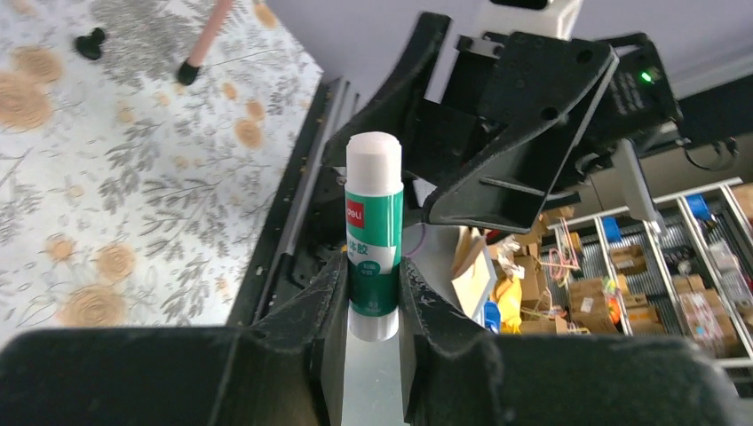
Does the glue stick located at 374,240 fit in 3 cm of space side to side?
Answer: Yes
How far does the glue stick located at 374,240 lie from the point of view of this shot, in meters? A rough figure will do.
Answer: 0.12
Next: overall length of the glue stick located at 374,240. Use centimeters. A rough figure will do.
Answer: 7
